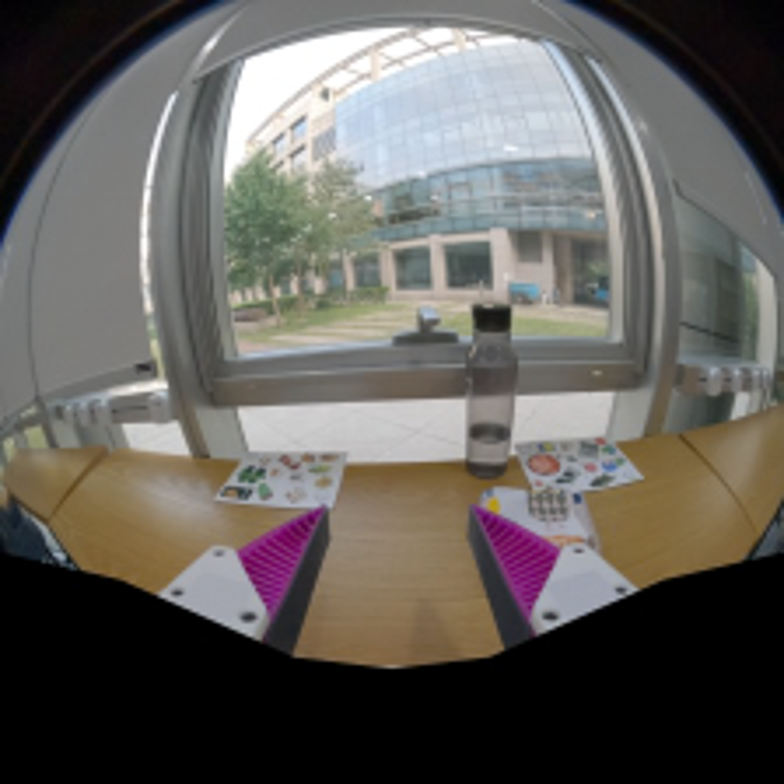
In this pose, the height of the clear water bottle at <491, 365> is 9.6 in.
